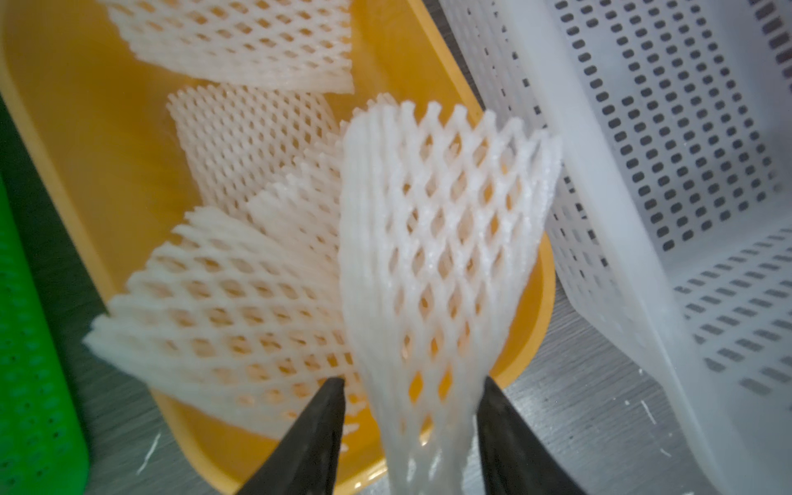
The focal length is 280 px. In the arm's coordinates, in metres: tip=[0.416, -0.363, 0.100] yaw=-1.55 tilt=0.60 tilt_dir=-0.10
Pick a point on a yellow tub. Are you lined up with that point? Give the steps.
Yellow tub: pixel (85, 150)
Going straight down, the gripper lands at: (392, 342)
Error right in the image ≈ -0.133 m
Error up in the image ≈ 0.087 m
Image right, in the arm's axes = (cos(yaw), sin(yaw)) = (cos(-1.55), sin(-1.55)) = (0.021, -1.000)
Image up, in the arm's axes = (-sin(yaw), cos(yaw)) = (1.000, 0.021)
Move = error right × image right + error up × image up = -0.133 × (0.021, -1.000) + 0.087 × (1.000, 0.021) = (0.084, 0.135) m
New position = tip + move = (0.416, -0.363) + (0.084, 0.135) = (0.500, -0.228) m
Distance to move = √(0.084² + 0.135²) = 0.159 m
Lined up (within 0.02 m)? 0.159 ≥ 0.02, so no
